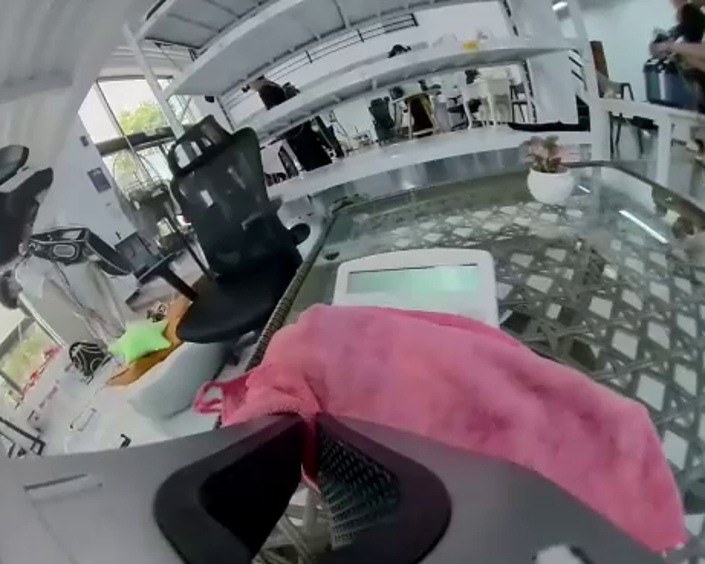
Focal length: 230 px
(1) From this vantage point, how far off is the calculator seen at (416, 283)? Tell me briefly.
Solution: 17.6 centimeters, roughly.
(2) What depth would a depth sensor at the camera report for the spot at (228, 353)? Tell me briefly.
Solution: Roughly 116.6 centimeters.
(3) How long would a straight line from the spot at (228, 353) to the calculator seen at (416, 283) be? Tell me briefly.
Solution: Roughly 131.5 centimeters in a straight line.
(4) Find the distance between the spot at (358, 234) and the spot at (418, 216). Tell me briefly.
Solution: It comes to 10.5 centimeters.
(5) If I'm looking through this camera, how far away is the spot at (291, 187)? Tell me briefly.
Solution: The depth is 123.6 centimeters.
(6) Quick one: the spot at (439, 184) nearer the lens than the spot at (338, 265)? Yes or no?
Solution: No
